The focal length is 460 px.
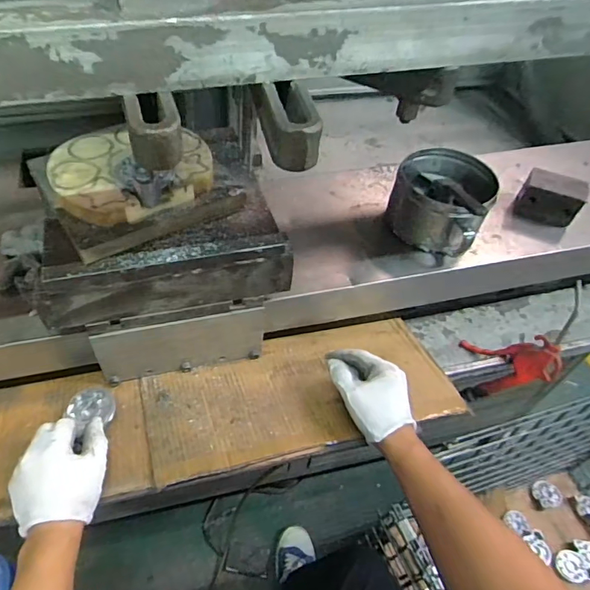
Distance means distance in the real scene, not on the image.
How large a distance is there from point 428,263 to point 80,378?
51.9 cm

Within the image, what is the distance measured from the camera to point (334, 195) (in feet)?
2.520

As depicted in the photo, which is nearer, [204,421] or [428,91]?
[428,91]

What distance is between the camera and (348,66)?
1.070 ft

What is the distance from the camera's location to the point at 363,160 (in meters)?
1.109

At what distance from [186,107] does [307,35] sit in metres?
0.655

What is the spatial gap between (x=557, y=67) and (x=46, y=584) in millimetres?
1338

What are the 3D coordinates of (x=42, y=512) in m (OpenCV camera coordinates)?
(-0.246, 0.212, 0.414)

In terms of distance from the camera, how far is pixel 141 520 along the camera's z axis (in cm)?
111.9

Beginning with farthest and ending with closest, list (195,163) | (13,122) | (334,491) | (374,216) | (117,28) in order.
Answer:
(334,491) > (13,122) > (374,216) > (195,163) > (117,28)

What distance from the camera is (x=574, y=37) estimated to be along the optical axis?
371mm

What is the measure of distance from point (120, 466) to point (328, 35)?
469 millimetres

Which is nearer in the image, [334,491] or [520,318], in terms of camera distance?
[520,318]

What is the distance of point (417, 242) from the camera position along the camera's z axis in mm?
697

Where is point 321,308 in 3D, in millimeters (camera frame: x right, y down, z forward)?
(34, 19, 635)

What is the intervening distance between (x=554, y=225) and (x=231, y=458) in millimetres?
626

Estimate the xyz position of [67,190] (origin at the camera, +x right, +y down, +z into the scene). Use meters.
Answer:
(-0.240, -0.109, 0.470)

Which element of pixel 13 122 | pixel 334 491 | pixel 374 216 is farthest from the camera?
pixel 334 491

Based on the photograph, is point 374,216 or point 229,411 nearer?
point 229,411

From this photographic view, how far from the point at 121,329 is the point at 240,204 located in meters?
0.202

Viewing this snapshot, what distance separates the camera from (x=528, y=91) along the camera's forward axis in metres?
1.253

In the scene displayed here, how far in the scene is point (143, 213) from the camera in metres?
0.474

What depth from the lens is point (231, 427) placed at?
21.46 inches
